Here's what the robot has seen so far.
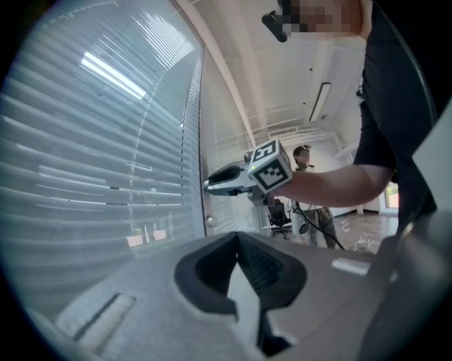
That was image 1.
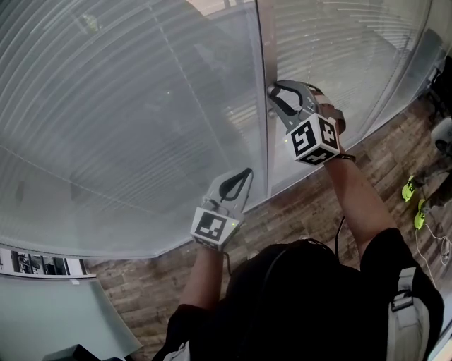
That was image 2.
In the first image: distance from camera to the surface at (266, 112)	8.7 ft
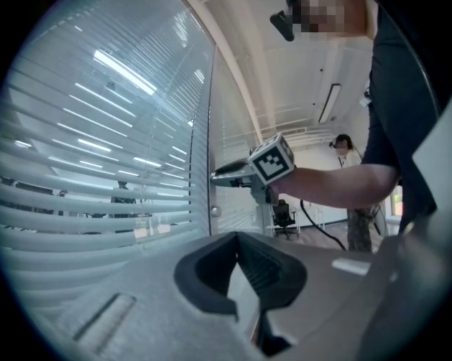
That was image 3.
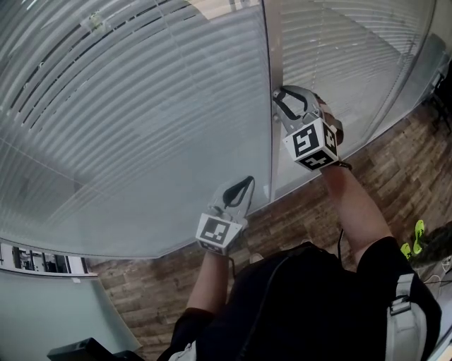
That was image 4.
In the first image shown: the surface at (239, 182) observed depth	0.7 ft
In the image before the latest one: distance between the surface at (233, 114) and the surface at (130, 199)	2.6 ft
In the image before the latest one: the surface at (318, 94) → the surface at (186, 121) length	11.4 ft
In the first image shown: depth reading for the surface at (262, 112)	8.7 ft
